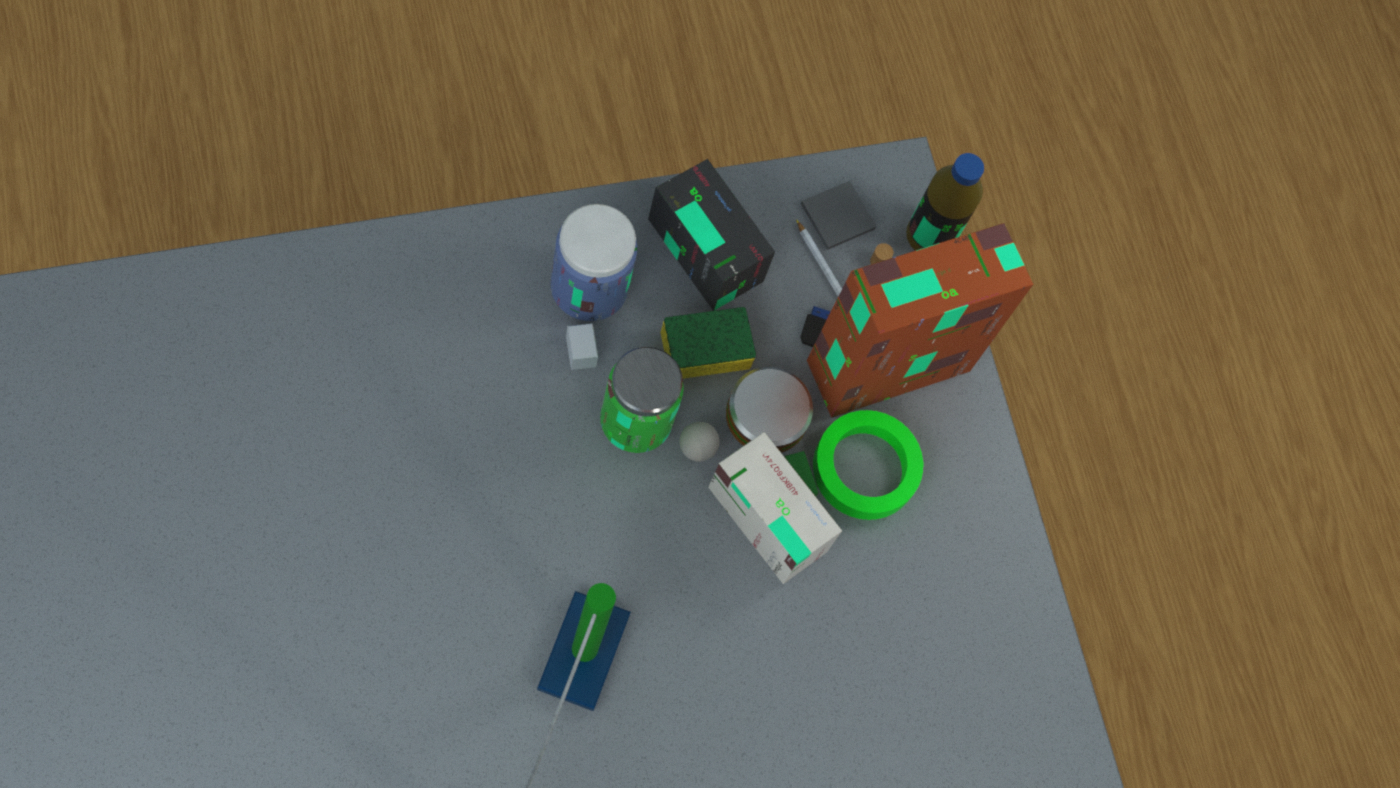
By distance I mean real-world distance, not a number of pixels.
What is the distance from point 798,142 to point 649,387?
114.5cm

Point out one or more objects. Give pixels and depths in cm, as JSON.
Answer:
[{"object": "jar", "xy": [641, 399], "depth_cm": 175.1}, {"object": "block", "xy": [581, 346], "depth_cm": 185.6}]

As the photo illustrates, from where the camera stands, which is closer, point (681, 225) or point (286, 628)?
point (286, 628)

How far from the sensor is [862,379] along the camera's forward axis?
1.806 m

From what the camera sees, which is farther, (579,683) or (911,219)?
(911,219)

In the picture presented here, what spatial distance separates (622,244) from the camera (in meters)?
1.802

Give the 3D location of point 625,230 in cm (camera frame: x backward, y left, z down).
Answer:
(-180.8, 7.3, -16.0)

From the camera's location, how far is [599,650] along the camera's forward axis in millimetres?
1764

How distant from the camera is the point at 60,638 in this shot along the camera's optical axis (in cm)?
171.7

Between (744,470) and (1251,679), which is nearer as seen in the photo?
(744,470)

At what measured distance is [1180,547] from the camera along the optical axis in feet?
8.742

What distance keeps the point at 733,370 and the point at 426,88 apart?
1.071 m

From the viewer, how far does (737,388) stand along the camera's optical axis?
1.857 metres

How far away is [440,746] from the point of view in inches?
68.01

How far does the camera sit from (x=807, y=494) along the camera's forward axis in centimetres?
178.1

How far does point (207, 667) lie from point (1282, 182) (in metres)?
1.906

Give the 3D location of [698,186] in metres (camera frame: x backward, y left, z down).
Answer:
(-1.886, 0.002, -0.212)

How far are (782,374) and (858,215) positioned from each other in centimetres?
21.9
